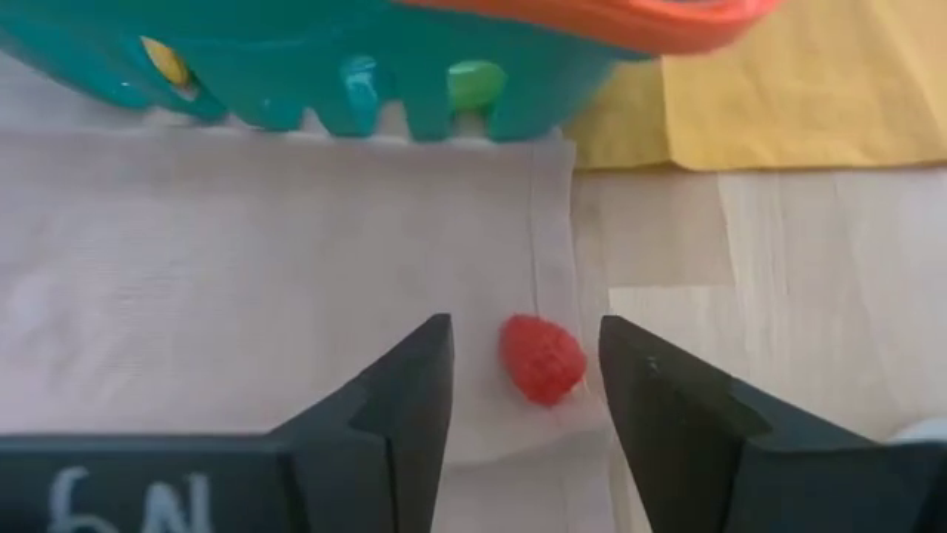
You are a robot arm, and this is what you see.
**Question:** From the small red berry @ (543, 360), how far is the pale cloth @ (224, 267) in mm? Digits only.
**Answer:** 106

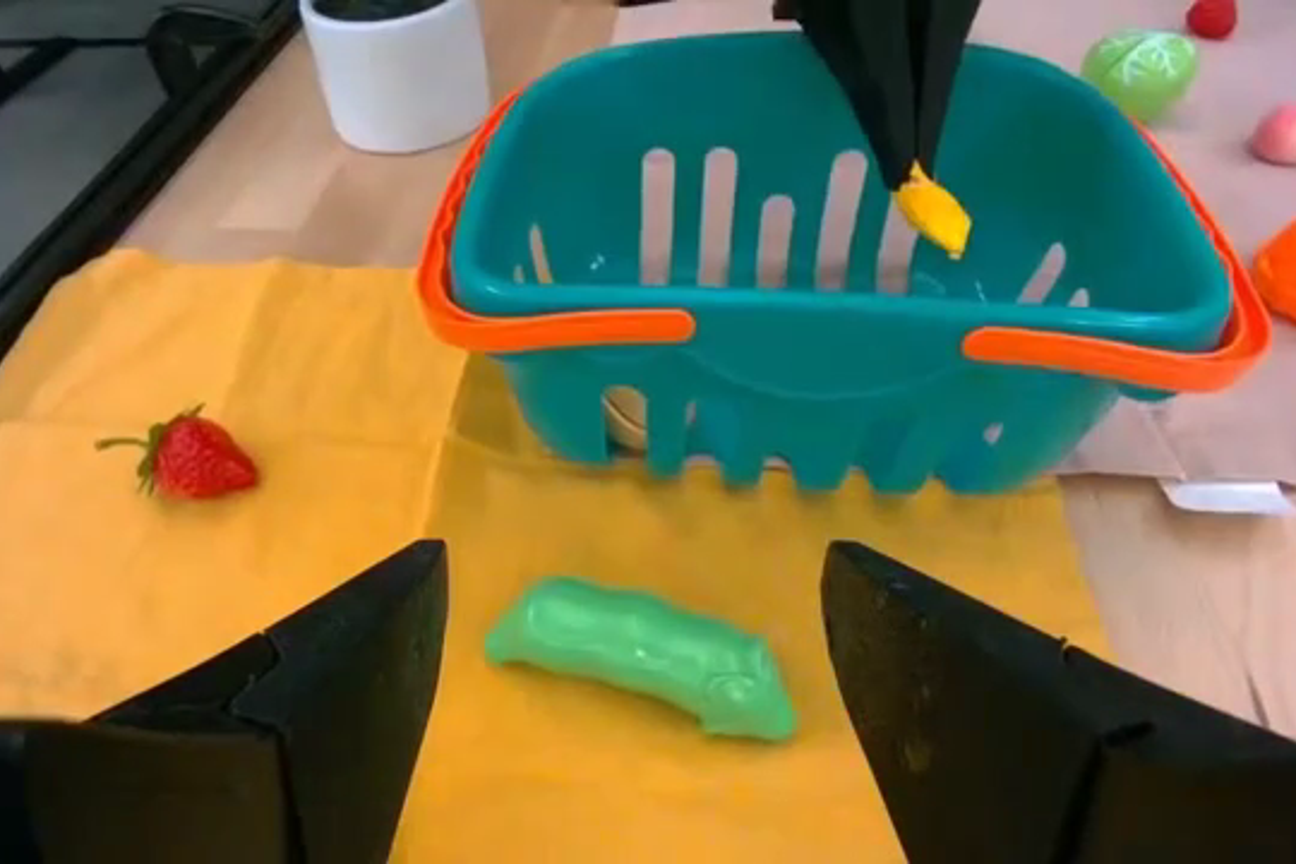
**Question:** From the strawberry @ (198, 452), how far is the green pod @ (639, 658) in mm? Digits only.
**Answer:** 173

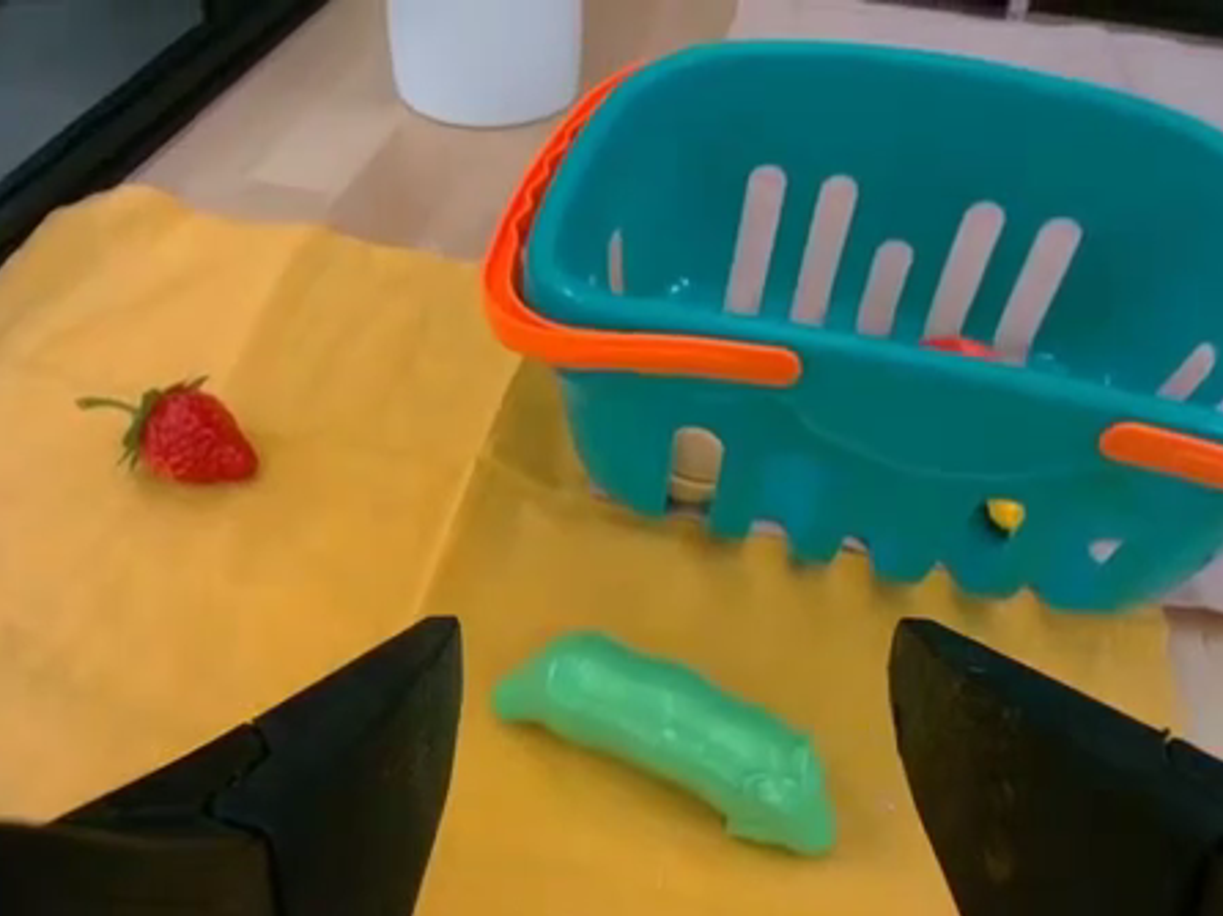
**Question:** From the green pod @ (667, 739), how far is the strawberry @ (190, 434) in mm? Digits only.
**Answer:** 172

